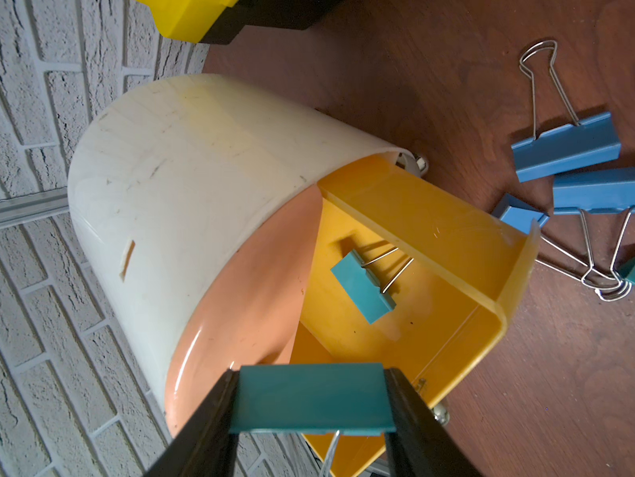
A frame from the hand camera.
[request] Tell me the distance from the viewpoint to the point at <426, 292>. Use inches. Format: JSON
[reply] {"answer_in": 7.4}
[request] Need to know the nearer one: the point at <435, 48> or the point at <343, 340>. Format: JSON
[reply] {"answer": "point at <435, 48>"}
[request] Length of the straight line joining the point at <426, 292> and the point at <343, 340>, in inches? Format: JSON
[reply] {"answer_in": 4.5}
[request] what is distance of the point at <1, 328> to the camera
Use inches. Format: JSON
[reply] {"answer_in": 17.8}
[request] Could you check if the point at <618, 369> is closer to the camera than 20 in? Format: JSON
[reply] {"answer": true}
